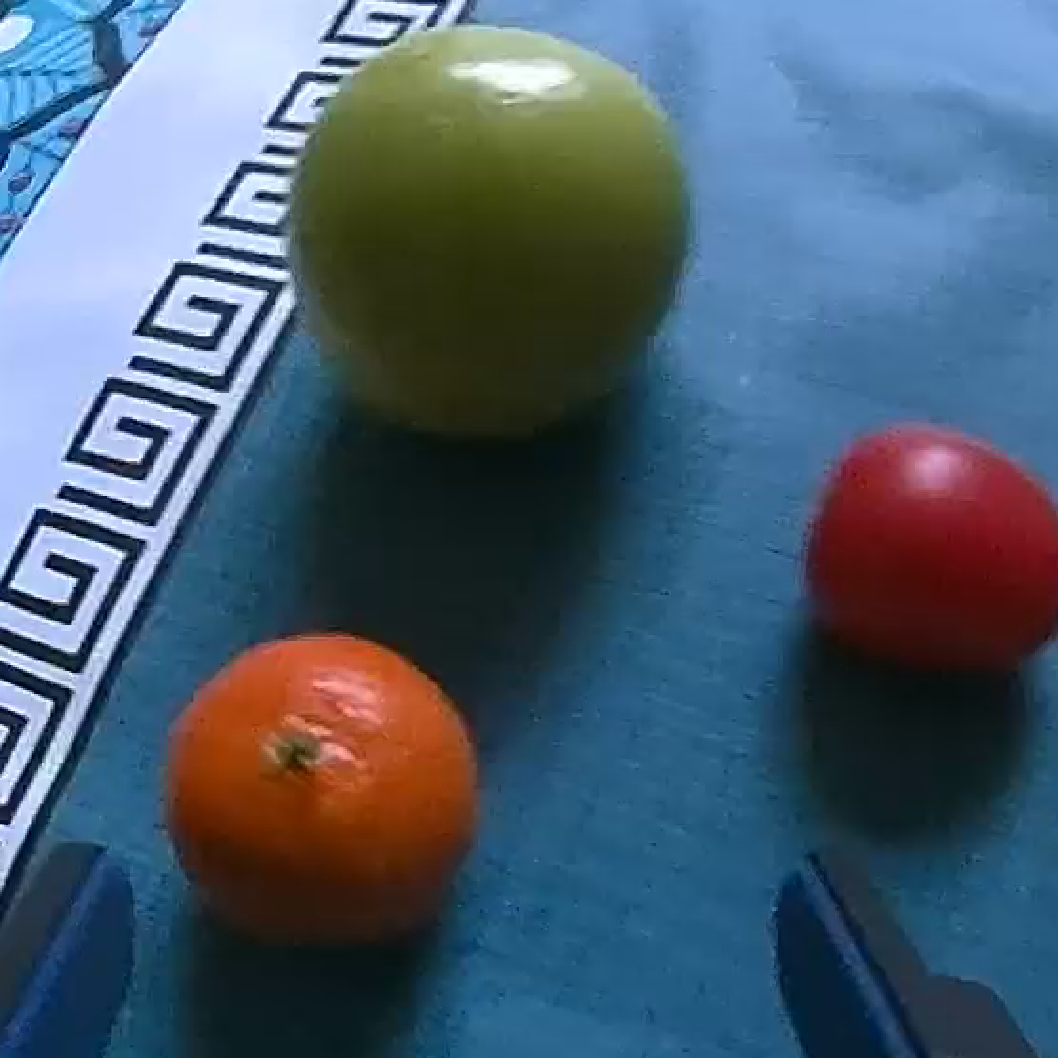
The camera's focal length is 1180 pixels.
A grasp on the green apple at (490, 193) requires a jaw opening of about 5 cm.
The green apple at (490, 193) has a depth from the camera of 13 cm.
